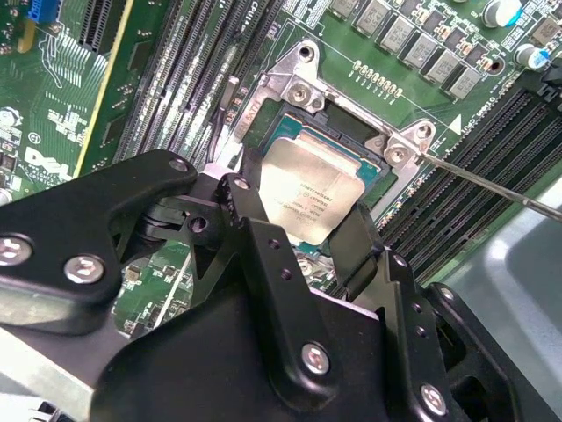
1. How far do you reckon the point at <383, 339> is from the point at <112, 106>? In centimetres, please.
11.1
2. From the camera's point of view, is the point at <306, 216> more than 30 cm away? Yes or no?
no
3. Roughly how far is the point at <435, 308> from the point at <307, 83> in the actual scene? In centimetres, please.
9.0
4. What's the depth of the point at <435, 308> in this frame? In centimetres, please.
10.8
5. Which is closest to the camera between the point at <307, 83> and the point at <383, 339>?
point at <383, 339>
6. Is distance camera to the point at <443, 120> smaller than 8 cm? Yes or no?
no
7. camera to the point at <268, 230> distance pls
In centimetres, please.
8.9
